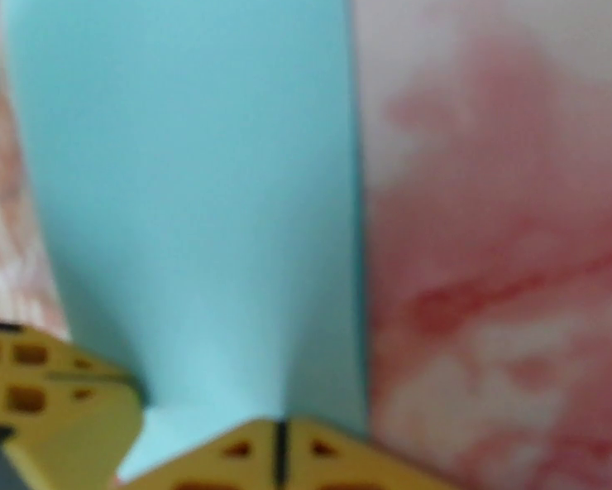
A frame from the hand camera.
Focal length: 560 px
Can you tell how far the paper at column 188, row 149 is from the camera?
0.091 meters
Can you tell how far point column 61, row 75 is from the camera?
0.110 meters
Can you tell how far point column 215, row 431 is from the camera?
0.119 meters
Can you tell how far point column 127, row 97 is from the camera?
0.098 meters
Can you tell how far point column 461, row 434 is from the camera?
0.072 meters
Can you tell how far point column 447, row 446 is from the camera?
0.075 meters
